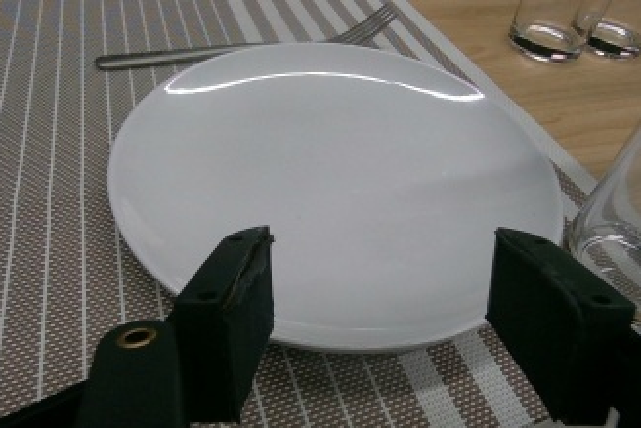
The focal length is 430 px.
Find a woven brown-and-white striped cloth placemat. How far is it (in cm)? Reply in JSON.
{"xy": [40, 280], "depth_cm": 15.8}
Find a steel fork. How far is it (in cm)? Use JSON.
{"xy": [370, 26], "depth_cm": 31.9}
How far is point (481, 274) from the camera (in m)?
0.170
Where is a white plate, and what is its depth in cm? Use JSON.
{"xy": [327, 141], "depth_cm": 22.1}
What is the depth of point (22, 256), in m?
0.164
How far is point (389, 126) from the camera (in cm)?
23.6
